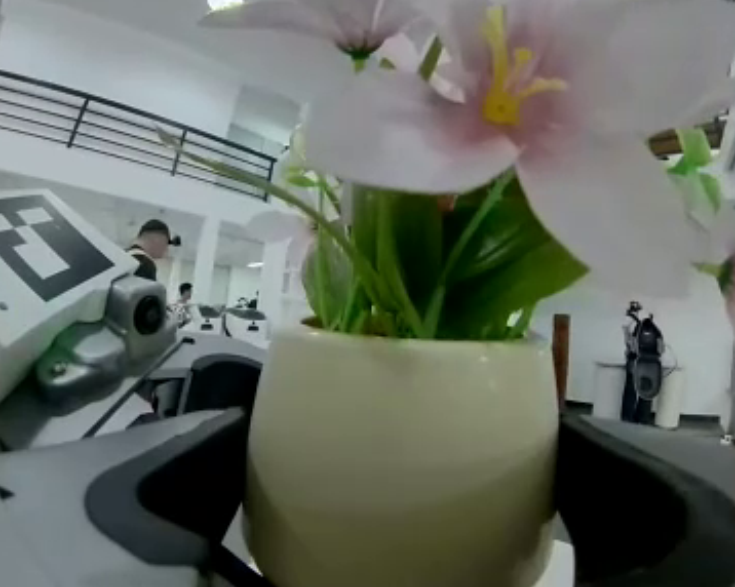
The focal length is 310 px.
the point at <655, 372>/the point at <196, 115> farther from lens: the point at <196, 115>
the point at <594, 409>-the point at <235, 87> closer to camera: the point at <594, 409>
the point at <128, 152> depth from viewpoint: 3.22 m
